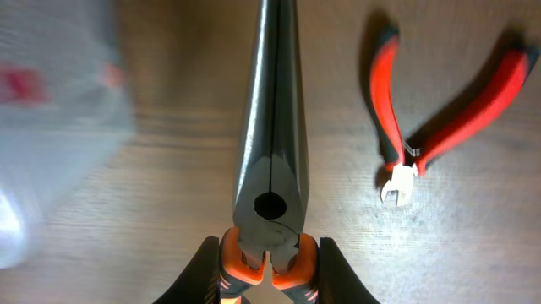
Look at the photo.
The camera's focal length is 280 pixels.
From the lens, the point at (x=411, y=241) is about 207 mm away.
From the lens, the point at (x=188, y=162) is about 191 mm away.
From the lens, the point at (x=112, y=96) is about 175 mm away.
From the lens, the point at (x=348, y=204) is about 196 mm away.
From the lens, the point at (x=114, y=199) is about 213 mm away.
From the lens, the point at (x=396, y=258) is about 215 mm away.
